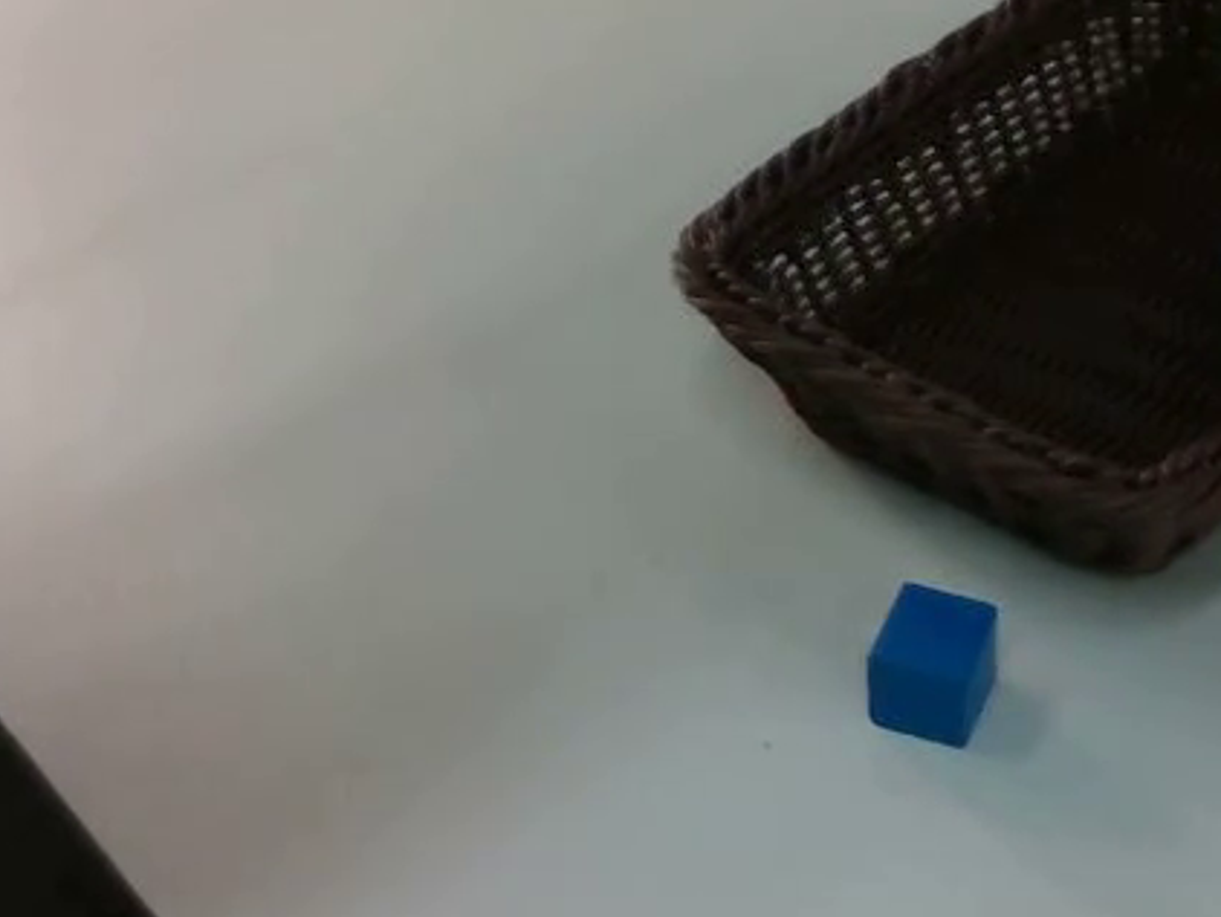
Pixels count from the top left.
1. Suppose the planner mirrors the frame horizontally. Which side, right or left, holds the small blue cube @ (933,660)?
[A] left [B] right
[A]
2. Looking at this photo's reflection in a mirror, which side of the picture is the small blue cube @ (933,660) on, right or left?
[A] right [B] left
[B]
